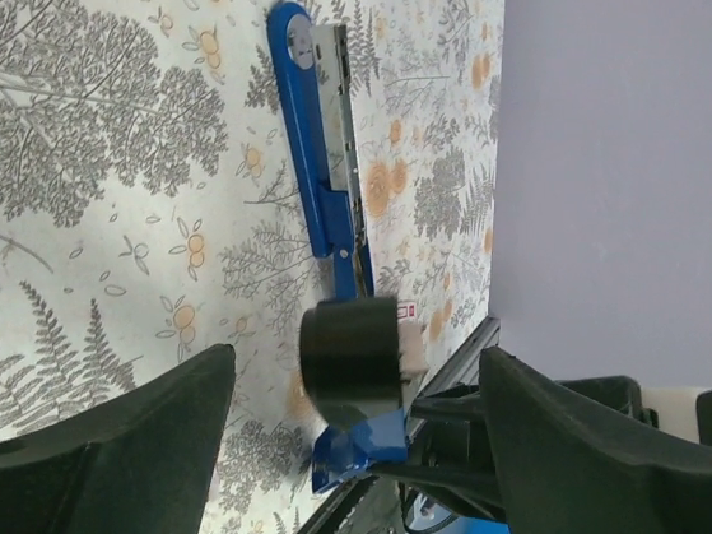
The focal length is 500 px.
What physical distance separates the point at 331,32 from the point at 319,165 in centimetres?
7.5

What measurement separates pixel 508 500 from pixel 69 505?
0.093 metres

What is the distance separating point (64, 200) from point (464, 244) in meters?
0.505

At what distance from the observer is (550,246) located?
770mm

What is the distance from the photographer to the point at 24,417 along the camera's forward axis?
183mm

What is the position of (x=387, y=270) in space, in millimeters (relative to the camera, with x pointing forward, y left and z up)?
(444, -29, -4)

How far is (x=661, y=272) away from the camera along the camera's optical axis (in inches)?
27.71

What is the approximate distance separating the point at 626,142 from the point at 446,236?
0.329 m

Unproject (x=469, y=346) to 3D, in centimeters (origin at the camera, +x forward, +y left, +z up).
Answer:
(72.6, -16.8, -11.7)

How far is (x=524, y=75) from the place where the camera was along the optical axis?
0.722 m

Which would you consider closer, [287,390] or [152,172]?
[152,172]

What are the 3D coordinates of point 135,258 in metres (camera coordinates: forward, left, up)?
(0.218, 0.096, 0.004)

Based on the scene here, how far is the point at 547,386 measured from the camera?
10.5 cm

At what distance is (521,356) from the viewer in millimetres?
851

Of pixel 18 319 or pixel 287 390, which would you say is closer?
pixel 18 319

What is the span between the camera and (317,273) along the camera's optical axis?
34.5 centimetres

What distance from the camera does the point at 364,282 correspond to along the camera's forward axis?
0.356 meters

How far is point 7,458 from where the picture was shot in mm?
65

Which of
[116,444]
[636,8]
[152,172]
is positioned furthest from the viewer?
[636,8]

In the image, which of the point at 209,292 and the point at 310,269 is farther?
the point at 310,269

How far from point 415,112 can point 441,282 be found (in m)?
0.200

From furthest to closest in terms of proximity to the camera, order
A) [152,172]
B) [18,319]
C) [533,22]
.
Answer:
[533,22] > [152,172] > [18,319]

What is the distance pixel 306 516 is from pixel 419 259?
10.30 inches
